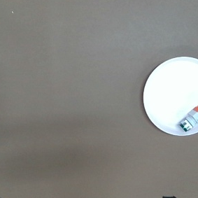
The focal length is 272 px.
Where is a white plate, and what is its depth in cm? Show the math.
Location: (171, 89)
Endpoints: (182, 57), (182, 135)
Apparent span = 135 - 57 = 78 px
Actual span ≈ 18.4 cm
Distance = focal length × actual span / apparent span = 272 × 18.4 / 78 = 64.2 cm
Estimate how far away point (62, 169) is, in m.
0.675
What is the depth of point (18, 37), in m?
0.638
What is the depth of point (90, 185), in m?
0.678
